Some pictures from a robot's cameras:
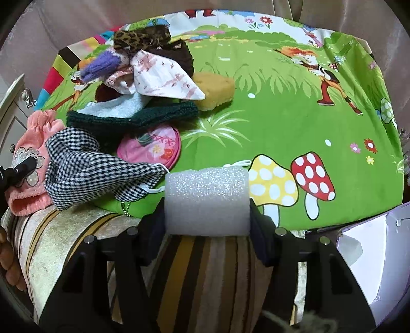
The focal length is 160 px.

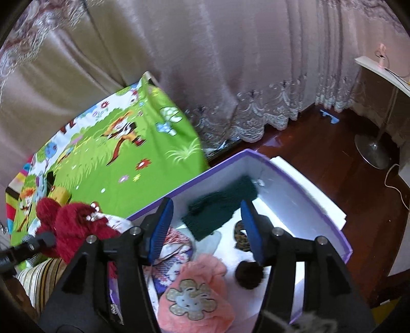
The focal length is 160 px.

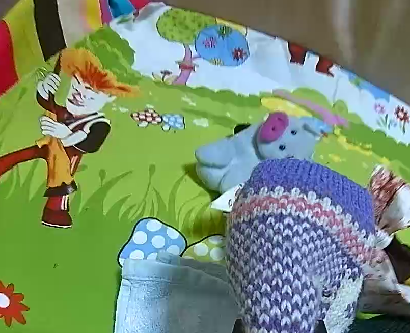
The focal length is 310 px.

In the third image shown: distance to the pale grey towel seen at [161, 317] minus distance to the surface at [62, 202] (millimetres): -65
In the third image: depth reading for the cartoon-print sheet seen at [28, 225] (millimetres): 213
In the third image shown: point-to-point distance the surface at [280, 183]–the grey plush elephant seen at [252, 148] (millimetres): 186
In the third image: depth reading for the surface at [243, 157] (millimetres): 294
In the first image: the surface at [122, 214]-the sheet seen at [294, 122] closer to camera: surface at [122, 214]
